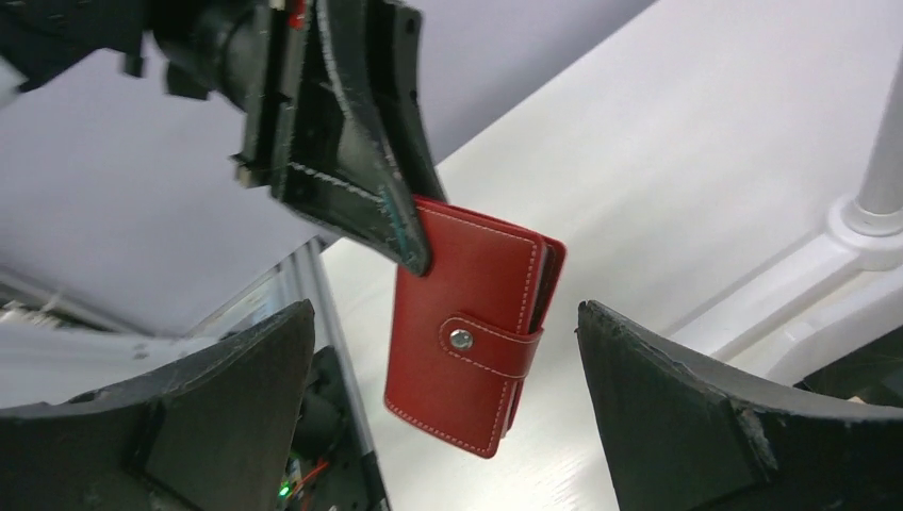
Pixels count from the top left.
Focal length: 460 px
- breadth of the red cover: 6.7 centimeters.
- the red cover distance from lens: 19.4 centimeters.
